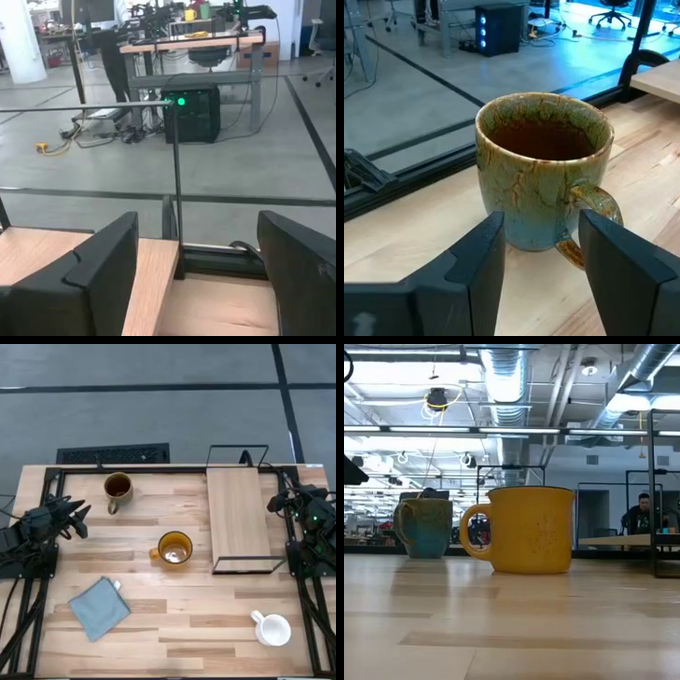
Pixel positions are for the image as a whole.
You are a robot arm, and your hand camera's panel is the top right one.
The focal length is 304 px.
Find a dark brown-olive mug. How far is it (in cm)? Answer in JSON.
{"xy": [544, 170], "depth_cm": 18.2}
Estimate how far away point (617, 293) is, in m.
0.075
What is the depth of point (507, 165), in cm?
18.9
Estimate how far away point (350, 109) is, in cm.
217.1
